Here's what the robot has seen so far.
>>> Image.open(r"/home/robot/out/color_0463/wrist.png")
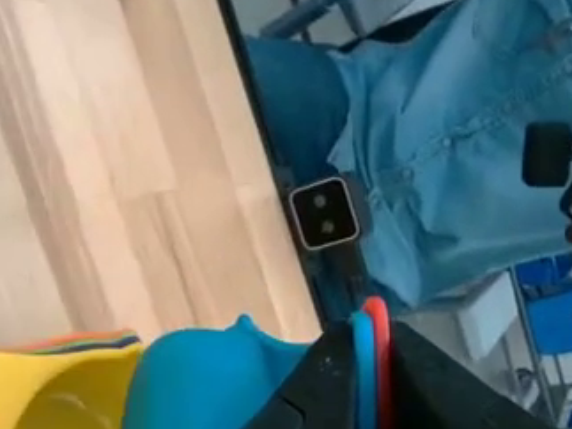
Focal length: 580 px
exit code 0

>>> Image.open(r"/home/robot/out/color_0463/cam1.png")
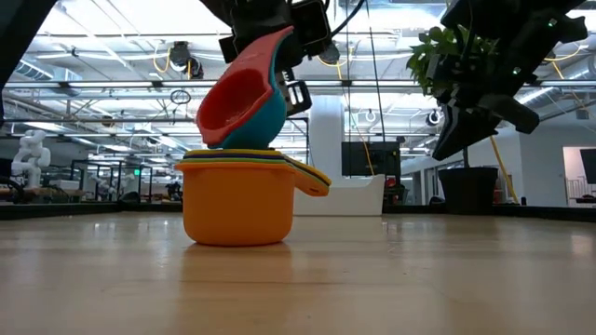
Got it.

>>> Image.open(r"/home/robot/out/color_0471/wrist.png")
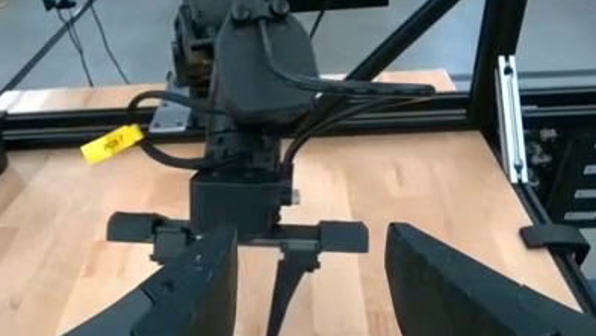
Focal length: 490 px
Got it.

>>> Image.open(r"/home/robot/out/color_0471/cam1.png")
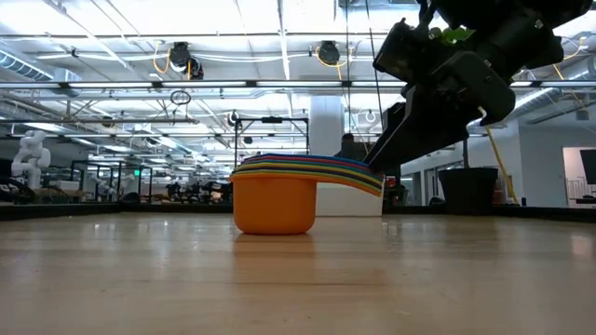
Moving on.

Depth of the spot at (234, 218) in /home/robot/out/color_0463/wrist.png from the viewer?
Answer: 36.2 cm
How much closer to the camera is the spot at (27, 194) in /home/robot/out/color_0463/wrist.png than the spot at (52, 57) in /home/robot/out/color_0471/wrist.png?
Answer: 284.3 cm
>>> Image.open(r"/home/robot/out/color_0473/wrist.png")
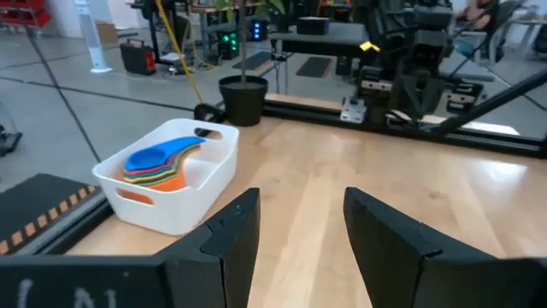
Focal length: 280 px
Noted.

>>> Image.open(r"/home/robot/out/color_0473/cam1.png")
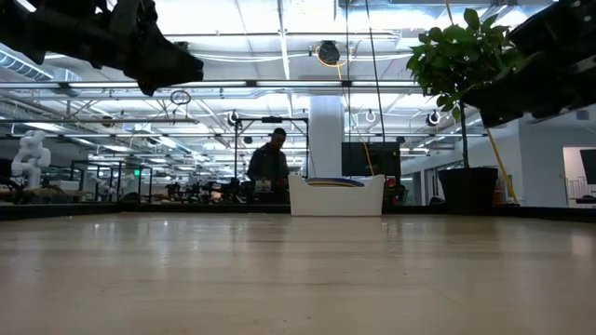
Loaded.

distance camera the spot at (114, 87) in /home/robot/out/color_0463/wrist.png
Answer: 31.1 cm
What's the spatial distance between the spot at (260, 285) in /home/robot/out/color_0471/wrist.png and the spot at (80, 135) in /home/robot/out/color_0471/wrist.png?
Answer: 37.0 cm
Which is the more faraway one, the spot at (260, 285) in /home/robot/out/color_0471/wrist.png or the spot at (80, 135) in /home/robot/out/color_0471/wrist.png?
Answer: the spot at (80, 135) in /home/robot/out/color_0471/wrist.png
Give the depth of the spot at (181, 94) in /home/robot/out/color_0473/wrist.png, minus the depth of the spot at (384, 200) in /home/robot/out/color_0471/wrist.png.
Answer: 299.4 cm
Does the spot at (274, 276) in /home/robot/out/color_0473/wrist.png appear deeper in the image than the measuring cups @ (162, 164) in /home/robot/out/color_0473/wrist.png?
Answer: no
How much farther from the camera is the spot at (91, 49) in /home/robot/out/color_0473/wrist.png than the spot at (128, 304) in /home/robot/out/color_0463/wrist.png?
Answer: 386.6 cm
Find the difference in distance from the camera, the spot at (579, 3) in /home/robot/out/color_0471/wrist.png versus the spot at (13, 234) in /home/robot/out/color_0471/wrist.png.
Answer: 295.8 cm
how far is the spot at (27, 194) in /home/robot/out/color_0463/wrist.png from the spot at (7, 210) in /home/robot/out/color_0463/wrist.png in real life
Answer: 1.2 cm
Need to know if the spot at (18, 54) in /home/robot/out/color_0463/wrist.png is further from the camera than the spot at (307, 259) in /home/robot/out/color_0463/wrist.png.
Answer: no
